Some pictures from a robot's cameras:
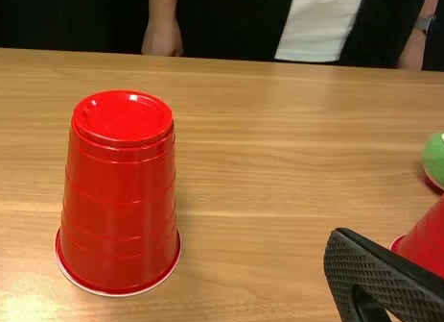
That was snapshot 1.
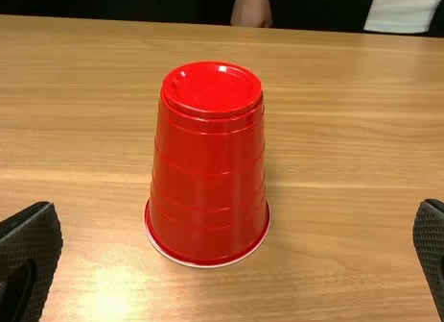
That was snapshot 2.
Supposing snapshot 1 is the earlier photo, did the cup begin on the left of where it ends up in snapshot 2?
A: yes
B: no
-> A
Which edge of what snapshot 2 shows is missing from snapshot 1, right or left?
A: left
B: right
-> A
